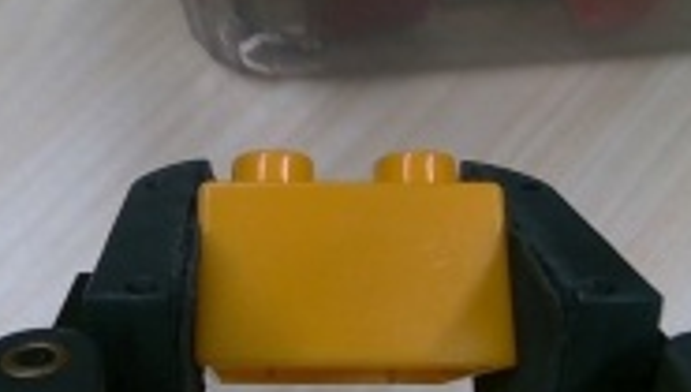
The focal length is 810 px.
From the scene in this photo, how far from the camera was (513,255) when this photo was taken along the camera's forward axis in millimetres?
90

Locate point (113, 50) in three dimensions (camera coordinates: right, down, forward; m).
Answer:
(-0.069, -0.043, 0.234)

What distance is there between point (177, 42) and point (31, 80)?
4.4 cm

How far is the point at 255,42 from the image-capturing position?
0.210 m

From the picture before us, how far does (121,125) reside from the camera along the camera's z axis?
22.4 cm

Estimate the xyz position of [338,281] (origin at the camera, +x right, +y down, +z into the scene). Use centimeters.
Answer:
(-0.1, 0.9, 9.0)

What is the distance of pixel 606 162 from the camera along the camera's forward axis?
0.229m

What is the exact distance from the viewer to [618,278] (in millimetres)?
80

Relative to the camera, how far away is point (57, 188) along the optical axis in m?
0.214

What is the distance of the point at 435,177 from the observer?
98mm

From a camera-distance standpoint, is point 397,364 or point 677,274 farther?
point 677,274

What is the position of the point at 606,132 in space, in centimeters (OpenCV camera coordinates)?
(7.2, -1.8, 23.3)

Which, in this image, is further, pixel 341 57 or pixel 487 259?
pixel 341 57

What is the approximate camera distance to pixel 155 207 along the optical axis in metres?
0.091

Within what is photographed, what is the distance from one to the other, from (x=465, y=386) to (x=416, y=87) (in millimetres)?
86

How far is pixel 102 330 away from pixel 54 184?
15.3cm

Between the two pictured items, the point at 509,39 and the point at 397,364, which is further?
the point at 509,39

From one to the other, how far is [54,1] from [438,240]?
19.0cm

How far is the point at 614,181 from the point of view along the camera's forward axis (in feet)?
0.743

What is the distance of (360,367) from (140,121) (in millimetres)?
154

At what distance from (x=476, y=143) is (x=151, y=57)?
96 mm
